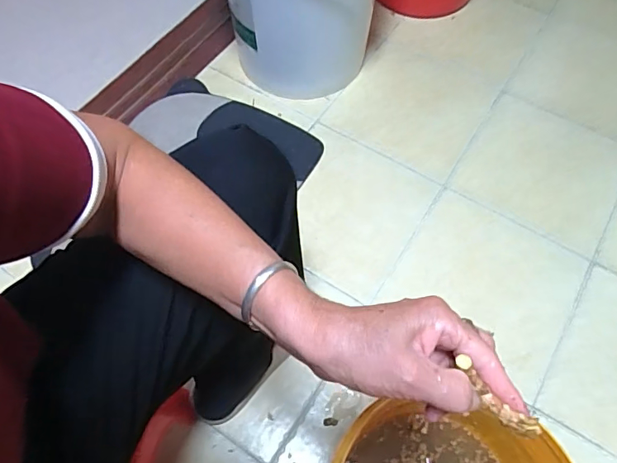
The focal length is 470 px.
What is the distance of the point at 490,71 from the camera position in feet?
3.615

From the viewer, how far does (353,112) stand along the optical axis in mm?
1025

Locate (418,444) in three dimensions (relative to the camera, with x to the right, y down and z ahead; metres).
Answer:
(0.147, 0.285, 0.637)

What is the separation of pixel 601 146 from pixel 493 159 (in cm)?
24.9

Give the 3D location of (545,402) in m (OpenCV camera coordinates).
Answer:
(0.378, 0.272, 0.756)

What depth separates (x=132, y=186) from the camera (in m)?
0.343

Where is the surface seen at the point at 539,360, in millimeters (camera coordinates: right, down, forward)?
(386, 214, 791)

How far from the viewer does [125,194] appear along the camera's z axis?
1.128ft

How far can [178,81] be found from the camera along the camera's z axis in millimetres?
1073

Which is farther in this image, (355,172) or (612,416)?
(355,172)

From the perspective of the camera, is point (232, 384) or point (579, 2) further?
point (579, 2)

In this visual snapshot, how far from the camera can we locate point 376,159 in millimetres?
970

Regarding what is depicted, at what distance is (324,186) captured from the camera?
3.095ft

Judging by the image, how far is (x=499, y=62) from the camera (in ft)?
3.673

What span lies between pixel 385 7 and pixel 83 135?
0.998m

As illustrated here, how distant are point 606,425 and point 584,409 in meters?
0.038

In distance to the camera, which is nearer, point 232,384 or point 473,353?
point 473,353

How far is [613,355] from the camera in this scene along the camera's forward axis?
0.804 meters

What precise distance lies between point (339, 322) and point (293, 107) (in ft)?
2.632

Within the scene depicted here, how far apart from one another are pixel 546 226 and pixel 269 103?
24.13 inches

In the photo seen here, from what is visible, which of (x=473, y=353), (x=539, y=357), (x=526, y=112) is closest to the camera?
(x=473, y=353)

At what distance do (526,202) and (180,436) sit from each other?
0.748 m

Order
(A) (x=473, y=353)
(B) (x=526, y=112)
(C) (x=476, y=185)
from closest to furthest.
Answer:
(A) (x=473, y=353) < (C) (x=476, y=185) < (B) (x=526, y=112)
